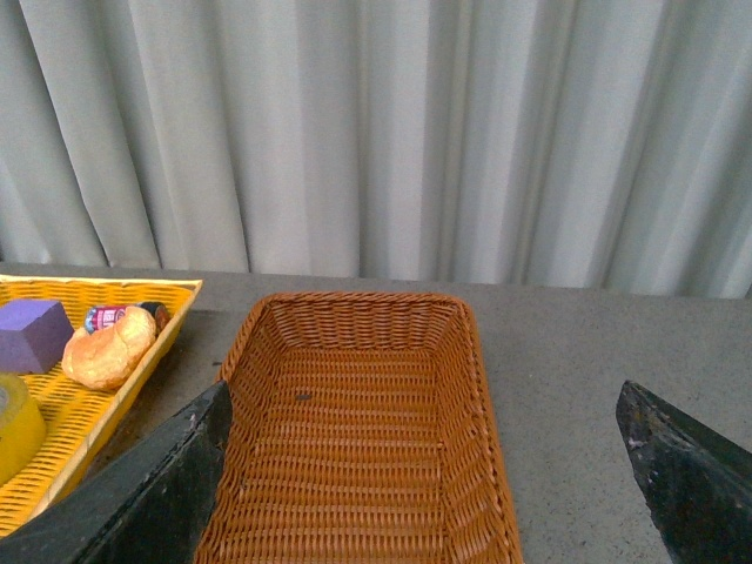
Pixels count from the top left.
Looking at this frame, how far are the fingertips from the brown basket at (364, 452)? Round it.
13 inches.
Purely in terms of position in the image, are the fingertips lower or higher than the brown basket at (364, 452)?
Higher.
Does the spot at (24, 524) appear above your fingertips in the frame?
No.
